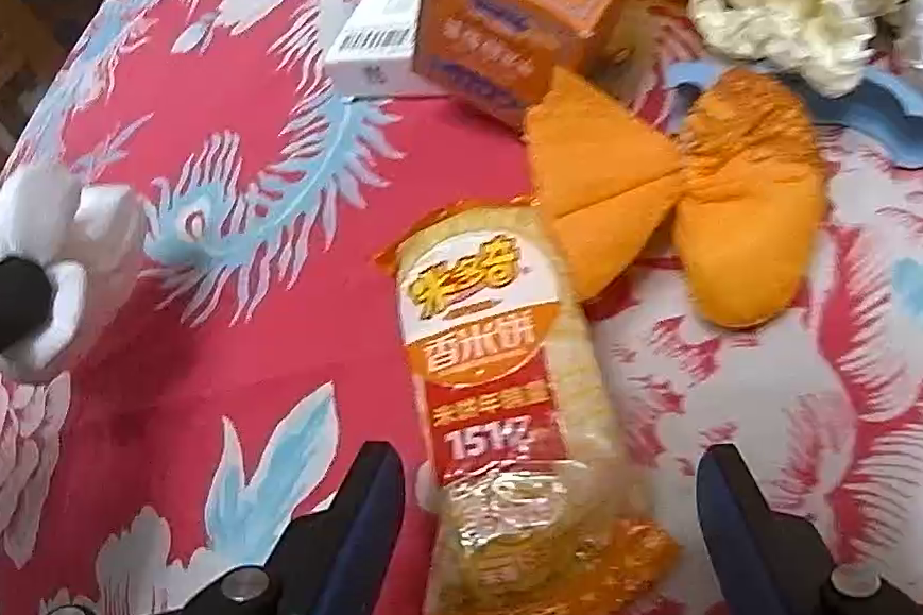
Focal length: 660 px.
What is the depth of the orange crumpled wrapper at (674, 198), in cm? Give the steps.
Actual size ≈ 6.3 cm
Edge pixels: (532, 197), (828, 201)
Size in pixels = √((828 - 532)² + (201 - 197)²) = 296 px
Distance = focal length × actual size / size in pixels = 660 × 6.3 / 296 = 14.0 cm
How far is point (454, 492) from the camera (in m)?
0.12
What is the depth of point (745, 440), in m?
0.13
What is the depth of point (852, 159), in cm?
15.8
